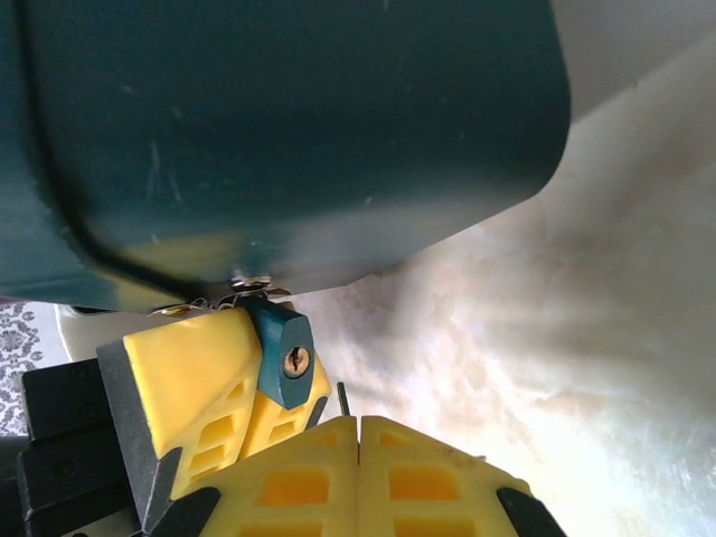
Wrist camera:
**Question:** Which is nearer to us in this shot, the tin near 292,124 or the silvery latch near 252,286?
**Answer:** tin

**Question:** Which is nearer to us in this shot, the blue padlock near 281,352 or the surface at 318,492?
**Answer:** surface at 318,492

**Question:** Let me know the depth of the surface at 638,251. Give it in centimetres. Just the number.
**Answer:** 8

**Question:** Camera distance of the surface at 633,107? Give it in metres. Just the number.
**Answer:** 0.08

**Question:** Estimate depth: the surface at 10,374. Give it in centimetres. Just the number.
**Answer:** 62

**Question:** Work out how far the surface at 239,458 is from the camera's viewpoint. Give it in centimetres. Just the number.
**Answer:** 13

